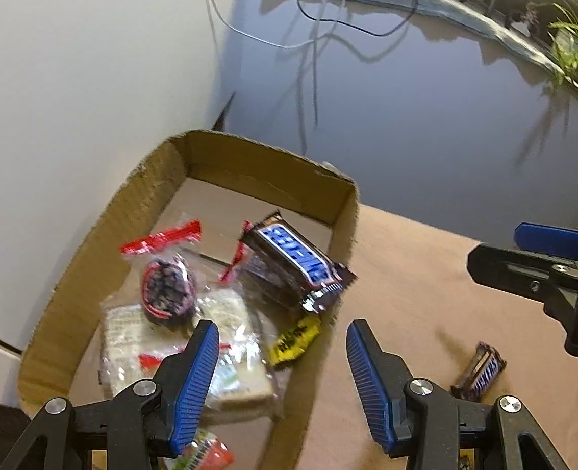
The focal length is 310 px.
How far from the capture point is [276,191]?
286 mm

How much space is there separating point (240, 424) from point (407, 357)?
0.473ft

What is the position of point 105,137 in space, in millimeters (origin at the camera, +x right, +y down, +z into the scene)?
(-158, -86, 230)

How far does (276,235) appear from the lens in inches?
8.11

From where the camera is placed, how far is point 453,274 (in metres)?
0.292

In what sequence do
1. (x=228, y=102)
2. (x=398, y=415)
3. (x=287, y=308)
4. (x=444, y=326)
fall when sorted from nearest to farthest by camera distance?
(x=398, y=415) → (x=287, y=308) → (x=444, y=326) → (x=228, y=102)

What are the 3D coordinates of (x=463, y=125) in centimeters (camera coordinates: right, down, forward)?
(39.0, -24.7, 59.6)

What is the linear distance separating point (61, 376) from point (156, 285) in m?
0.111

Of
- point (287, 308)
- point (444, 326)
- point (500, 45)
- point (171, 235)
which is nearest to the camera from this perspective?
point (171, 235)

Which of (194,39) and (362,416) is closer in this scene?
(362,416)

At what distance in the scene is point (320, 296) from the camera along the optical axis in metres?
0.188

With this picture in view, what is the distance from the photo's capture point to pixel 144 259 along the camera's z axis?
175 millimetres

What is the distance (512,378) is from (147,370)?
0.326 meters

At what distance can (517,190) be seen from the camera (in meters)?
0.693

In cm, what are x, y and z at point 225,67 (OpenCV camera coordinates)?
(-11.5, -30.9, 51.4)

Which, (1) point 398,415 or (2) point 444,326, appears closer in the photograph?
(1) point 398,415

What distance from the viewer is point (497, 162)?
644 mm

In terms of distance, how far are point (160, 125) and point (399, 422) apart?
37.1 centimetres

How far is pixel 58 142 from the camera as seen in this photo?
0.556 ft

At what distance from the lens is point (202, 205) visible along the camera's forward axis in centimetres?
28.0

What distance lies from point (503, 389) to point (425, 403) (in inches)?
10.40

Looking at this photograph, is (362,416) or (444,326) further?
(444,326)

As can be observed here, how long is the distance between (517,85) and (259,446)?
746 millimetres
